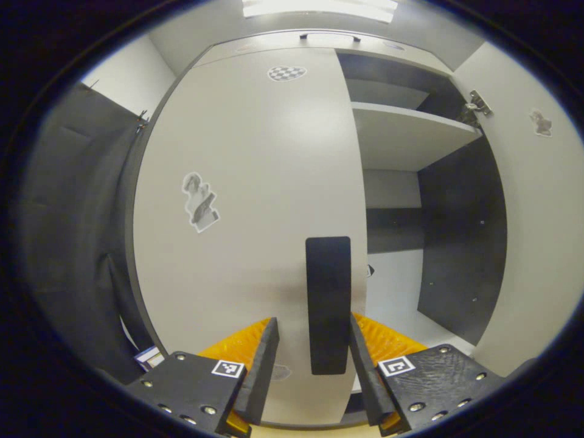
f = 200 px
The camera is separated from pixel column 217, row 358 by 72mm.
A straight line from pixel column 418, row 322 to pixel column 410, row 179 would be 427mm long.
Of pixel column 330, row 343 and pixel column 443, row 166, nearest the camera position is pixel column 330, row 343.
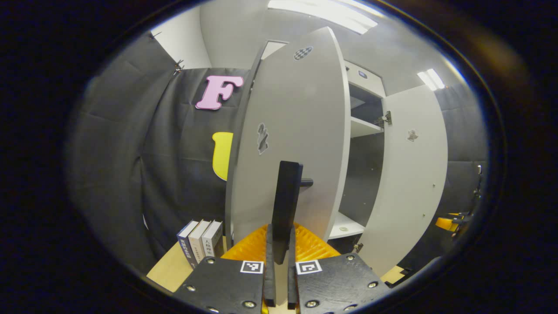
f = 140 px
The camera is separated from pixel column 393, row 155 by 217mm.
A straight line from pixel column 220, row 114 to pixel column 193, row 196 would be 401mm long.
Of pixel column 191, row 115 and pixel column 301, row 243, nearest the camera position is pixel column 301, row 243.
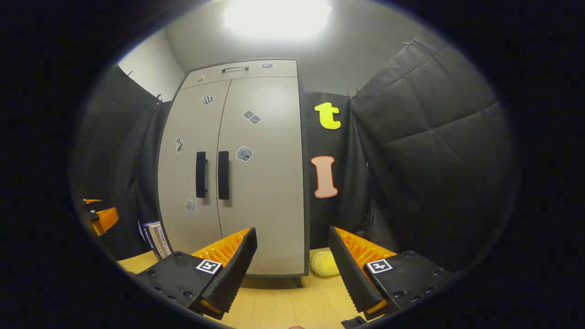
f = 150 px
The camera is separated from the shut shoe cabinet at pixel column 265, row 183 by 399mm.
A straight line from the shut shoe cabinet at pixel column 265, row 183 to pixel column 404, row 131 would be 569mm long.
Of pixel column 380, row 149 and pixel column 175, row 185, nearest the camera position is pixel column 175, row 185.
